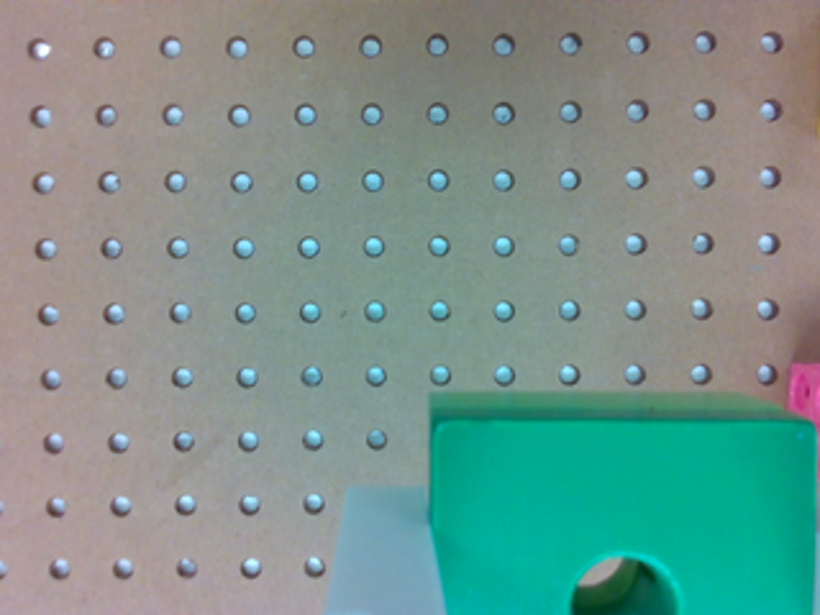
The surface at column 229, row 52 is 0 cm above the tabletop.
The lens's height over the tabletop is 30 cm.
